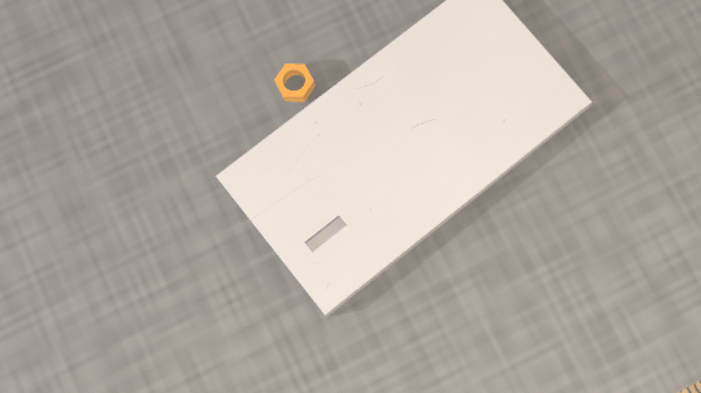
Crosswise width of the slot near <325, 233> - 0.2 inches
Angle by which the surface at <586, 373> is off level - 0 deg
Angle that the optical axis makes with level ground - 77 deg
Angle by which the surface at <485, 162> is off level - 0 deg
